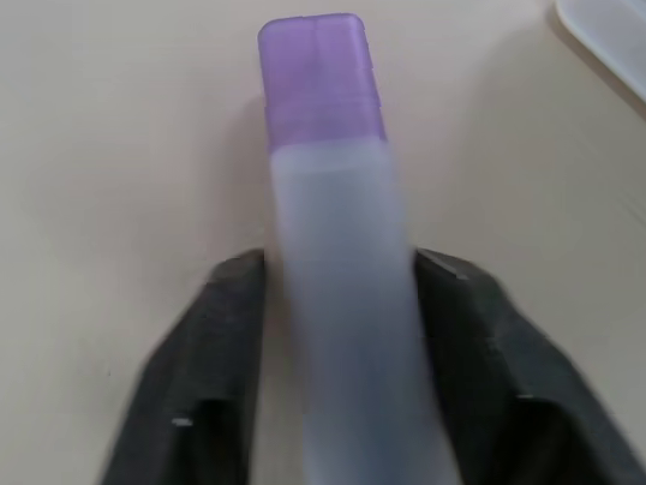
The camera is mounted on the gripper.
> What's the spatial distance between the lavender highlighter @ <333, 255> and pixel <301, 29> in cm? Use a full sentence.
The lavender highlighter @ <333, 255> and pixel <301, 29> sit about 5 cm from each other.
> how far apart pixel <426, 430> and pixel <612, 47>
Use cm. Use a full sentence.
The straight-line distance between pixel <426, 430> and pixel <612, 47> is 12 cm.
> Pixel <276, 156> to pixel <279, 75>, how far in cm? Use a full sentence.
The estimated distance from pixel <279, 75> to pixel <276, 156> is 2 cm.
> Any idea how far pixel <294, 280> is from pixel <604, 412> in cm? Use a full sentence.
The distance separating pixel <294, 280> and pixel <604, 412> is roughly 5 cm.
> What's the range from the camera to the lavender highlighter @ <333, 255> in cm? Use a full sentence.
The depth of the lavender highlighter @ <333, 255> is 9 cm.
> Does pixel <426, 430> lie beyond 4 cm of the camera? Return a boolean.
True
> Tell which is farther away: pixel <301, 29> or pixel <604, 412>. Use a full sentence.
Of pixel <301, 29> and pixel <604, 412>, the one sitting further away is pixel <301, 29>.
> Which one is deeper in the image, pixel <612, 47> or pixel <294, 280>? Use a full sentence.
Of pixel <294, 280> and pixel <612, 47>, the more remote from the camera is pixel <612, 47>.
